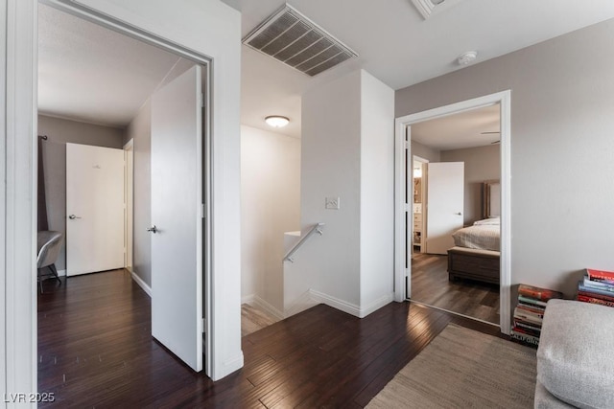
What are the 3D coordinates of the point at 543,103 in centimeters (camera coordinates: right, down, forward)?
(189, -80, 209)

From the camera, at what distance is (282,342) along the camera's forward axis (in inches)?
82.9

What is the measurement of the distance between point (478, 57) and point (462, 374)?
2540 mm

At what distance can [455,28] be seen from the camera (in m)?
1.93

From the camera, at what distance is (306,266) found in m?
3.11

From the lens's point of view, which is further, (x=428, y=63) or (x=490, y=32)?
(x=428, y=63)

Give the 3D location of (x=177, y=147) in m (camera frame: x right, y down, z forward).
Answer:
(-0.94, -0.42, 1.91)

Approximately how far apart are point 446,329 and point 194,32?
296cm

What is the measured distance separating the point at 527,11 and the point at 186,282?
295 cm

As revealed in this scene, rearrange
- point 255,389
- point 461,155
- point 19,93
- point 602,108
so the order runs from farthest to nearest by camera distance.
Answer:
point 461,155 > point 602,108 > point 255,389 > point 19,93

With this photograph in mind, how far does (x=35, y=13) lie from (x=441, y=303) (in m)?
3.80

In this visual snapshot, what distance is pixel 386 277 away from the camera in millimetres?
2910

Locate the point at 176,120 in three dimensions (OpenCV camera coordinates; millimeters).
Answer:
(-969, -625, 1939)

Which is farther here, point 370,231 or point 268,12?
point 370,231

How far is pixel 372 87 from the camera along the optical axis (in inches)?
105

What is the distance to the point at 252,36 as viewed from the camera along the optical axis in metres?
2.01

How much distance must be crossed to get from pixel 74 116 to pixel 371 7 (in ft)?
15.1

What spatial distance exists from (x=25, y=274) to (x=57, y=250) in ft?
11.3

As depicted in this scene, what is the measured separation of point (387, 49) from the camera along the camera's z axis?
221 cm

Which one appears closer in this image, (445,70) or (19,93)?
(19,93)

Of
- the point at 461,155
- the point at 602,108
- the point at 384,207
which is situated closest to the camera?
the point at 602,108

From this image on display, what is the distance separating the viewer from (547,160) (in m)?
2.08

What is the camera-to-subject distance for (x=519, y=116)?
2195 millimetres
